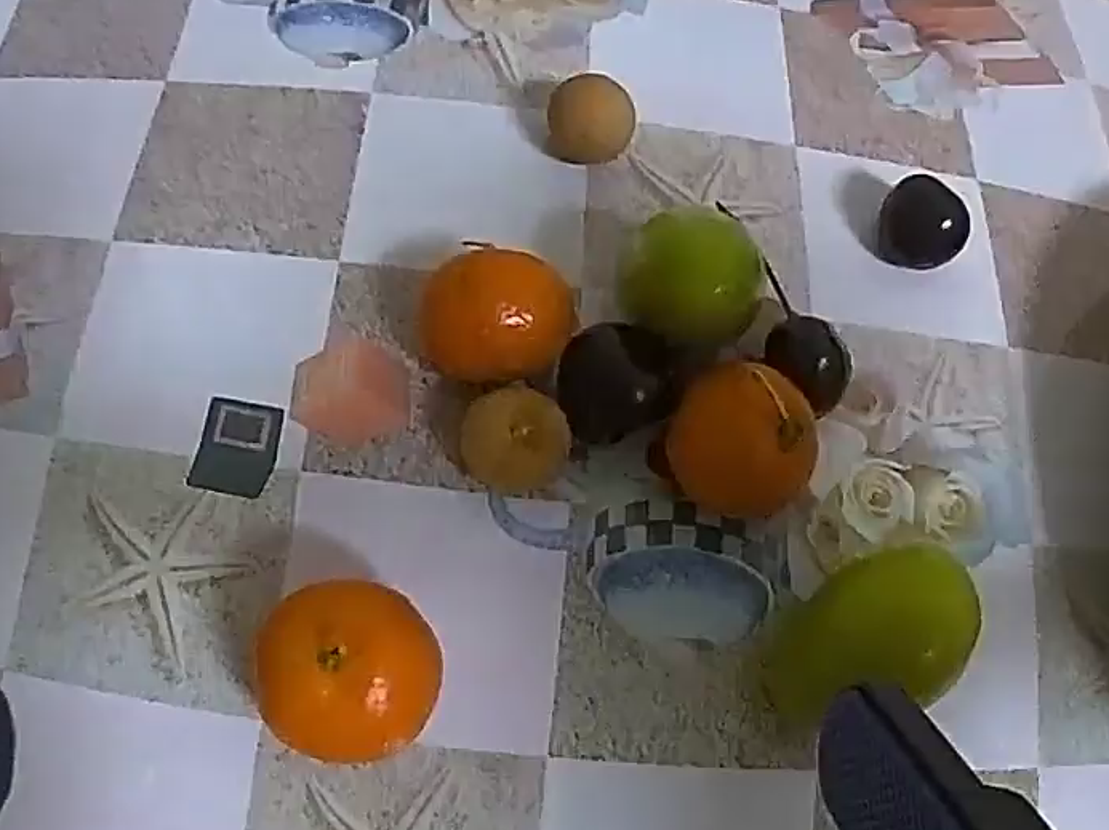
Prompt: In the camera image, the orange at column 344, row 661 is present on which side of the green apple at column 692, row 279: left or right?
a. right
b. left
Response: b

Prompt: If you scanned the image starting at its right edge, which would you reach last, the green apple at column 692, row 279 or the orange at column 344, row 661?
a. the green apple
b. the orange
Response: b

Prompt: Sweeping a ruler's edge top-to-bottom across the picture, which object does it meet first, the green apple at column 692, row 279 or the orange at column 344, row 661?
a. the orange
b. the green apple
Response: b

